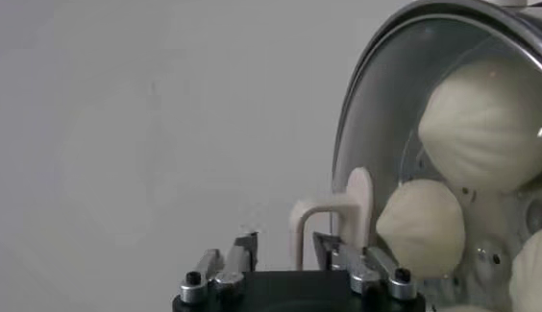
the cover at (414,102)/the point at (112,300) closer to camera: The cover at (414,102)
range the cover at (414,102) to the baozi at (486,117): 8.7 centimeters
measured depth of the point at (311,21): 48.9 centimeters
lens-to-baozi at (486,117) distance: 17.6 centimeters
the point at (421,178) camera depth: 28.1 centimeters
